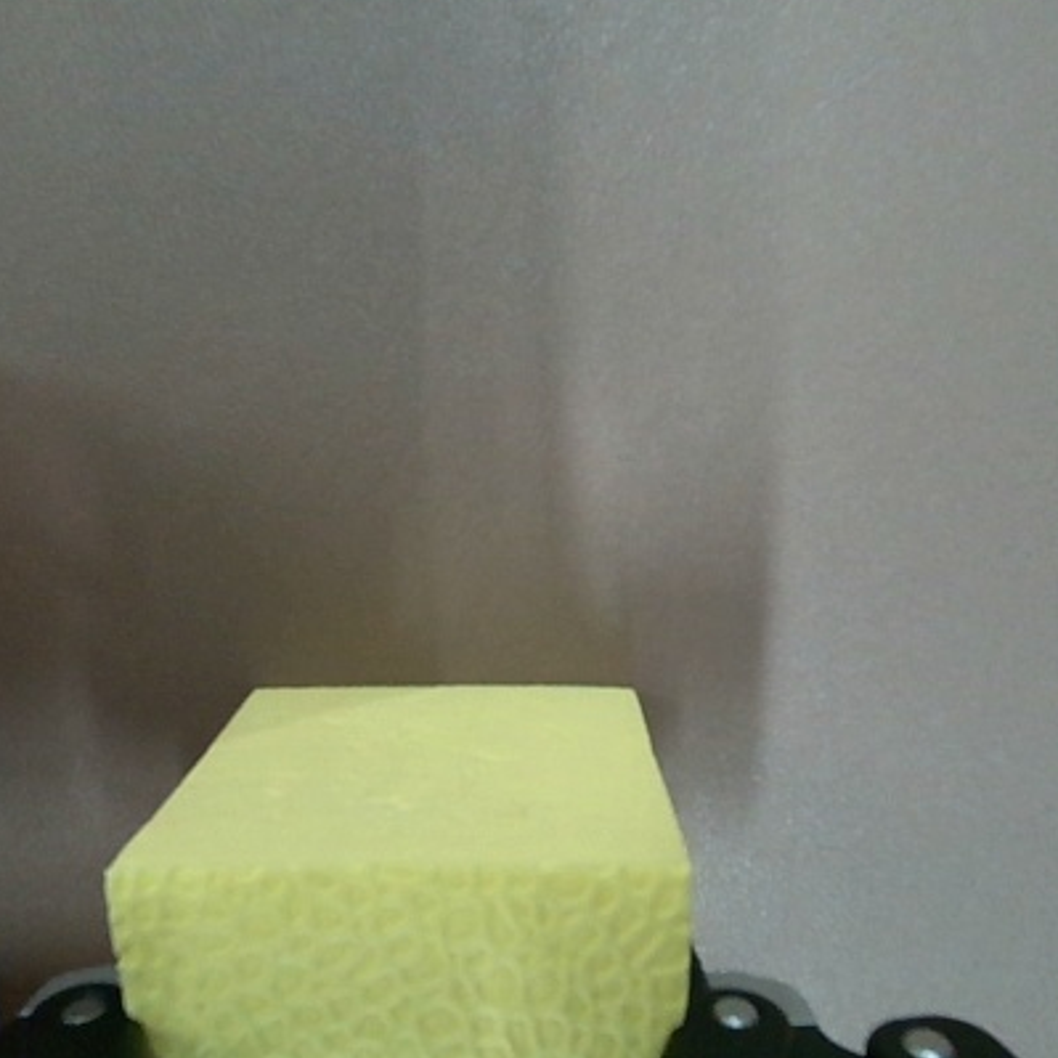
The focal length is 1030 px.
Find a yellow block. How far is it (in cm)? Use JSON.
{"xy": [401, 913], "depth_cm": 10.4}
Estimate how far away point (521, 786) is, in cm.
12.2
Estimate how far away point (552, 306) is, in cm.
15.2
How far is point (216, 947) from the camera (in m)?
0.105
